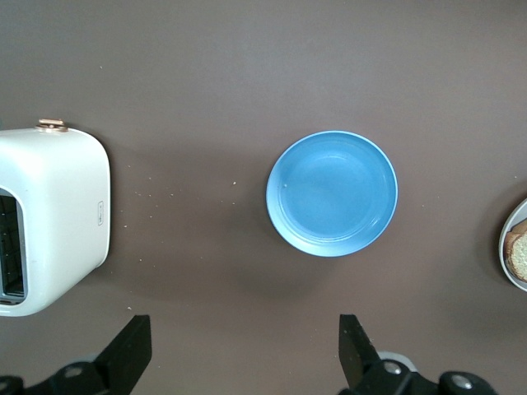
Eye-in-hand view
Where does the blue plate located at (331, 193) sit, left or right, with respect to the gripper?

Right.

How far vertically does the blue plate sit from the gripper's forward line, in the gripper's own frame?

4.4 centimeters up.

Next target the white toaster: what gripper-frame move gets the fingertips there?

24.2 centimeters to the left, then 2.5 centimeters up, then 20.7 centimeters forward.

The blue plate: still ahead of the fingertips after they advance 20 centimeters in the direction they face? Reply YES or NO.

YES.

